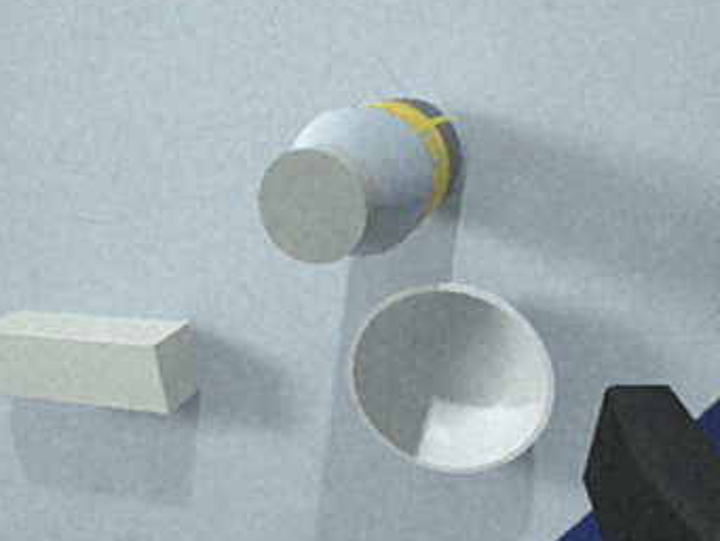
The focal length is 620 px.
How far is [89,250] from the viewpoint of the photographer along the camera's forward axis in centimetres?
33.8

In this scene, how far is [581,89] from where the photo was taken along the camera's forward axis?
240 millimetres

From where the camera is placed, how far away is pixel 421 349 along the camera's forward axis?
0.948 feet

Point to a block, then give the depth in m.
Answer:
(89,360), 0.320 m

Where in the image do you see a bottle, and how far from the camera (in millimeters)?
(362,178), 162 millimeters

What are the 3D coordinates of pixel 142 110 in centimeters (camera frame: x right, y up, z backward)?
(-9.9, 7.2, -30.3)

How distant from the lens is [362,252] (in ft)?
0.636

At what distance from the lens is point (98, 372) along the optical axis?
32.1 centimetres

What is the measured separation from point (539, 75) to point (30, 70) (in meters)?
0.235

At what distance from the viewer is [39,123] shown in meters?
0.324

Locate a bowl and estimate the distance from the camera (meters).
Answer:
[450,377], 0.288 meters

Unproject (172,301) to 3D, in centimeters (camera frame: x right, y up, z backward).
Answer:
(-9.8, -1.7, -33.1)

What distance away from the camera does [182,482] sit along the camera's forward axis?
37.0 centimetres

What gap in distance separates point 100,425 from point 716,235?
1.130 ft

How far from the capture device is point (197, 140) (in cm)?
29.9
